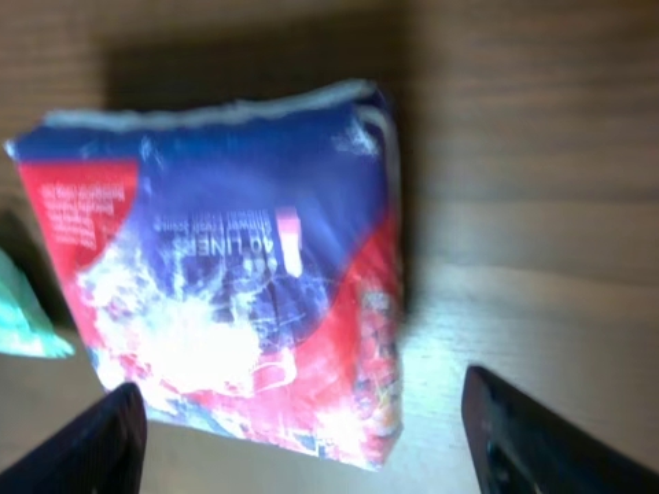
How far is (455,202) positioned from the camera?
0.165m

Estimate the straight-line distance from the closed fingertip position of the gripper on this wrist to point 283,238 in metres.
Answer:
0.049

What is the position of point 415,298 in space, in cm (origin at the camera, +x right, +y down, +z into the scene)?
(3.5, 2.1, 18.7)

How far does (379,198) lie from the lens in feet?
0.395

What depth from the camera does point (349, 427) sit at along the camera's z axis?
0.151 m

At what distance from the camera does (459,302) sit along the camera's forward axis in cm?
18.3

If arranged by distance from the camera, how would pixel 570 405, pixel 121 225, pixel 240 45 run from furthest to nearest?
pixel 570 405 → pixel 240 45 → pixel 121 225

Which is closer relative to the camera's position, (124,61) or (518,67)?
(518,67)

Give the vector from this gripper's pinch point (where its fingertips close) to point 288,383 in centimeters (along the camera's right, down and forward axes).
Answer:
(-0.5, 1.1, 5.4)

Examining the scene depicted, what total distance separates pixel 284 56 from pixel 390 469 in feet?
0.677

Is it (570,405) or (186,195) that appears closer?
(186,195)

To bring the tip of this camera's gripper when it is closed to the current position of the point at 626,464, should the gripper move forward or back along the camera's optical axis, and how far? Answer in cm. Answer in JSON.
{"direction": "back", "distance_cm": 3.5}

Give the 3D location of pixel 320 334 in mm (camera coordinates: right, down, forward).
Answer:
(-3, 27, 137)

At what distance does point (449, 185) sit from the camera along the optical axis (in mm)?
163

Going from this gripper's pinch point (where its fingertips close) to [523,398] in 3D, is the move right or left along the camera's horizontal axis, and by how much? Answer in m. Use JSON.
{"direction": "right", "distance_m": 0.041}

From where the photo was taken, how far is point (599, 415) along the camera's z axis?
0.188 m

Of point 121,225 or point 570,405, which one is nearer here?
point 121,225

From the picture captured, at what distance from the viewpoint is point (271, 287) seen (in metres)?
0.134

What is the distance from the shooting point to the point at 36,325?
23.7 cm

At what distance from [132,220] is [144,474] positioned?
25.6 centimetres

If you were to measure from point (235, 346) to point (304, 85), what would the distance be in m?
0.095

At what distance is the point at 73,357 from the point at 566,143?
0.291 m

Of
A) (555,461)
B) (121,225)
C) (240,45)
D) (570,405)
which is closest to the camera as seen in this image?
(555,461)

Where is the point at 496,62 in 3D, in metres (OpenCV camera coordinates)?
(0.051, -0.057, 0.142)

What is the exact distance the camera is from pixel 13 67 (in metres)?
0.189

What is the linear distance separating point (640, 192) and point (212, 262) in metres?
0.136

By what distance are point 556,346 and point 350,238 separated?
10.7cm
